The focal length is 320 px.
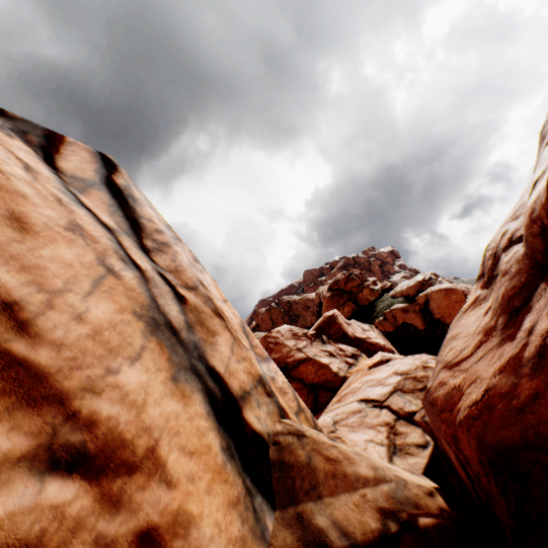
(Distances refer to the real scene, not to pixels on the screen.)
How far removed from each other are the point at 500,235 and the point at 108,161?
1147 centimetres

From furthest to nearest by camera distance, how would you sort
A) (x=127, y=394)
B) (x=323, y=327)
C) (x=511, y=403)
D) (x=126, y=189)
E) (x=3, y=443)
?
(x=323, y=327)
(x=126, y=189)
(x=511, y=403)
(x=127, y=394)
(x=3, y=443)

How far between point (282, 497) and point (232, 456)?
1413mm

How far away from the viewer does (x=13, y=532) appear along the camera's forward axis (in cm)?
319

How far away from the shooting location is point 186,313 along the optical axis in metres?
7.55

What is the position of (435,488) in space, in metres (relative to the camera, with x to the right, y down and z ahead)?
(3.43, 4.55, 6.86)

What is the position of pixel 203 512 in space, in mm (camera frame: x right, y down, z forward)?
(-1020, 3479, 4968)

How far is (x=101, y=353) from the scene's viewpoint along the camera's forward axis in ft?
16.5

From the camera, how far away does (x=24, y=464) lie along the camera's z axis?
3529 millimetres

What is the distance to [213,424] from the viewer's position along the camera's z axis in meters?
6.21

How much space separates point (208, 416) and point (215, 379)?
0.94m

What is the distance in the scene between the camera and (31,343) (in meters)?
4.25

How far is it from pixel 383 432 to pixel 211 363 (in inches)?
288

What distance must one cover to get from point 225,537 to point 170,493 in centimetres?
119

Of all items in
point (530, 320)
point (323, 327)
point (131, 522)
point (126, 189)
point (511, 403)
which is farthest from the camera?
point (323, 327)

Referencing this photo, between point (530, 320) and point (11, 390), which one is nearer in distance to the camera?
point (11, 390)

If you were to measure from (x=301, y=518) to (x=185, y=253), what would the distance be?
717 centimetres

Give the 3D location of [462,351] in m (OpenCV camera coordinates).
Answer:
(4.71, 1.94, 7.89)

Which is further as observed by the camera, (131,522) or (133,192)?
(133,192)

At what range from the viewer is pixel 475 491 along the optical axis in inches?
265

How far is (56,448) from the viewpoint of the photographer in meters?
3.84

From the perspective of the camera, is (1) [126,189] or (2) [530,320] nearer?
(2) [530,320]

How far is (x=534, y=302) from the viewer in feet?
20.2
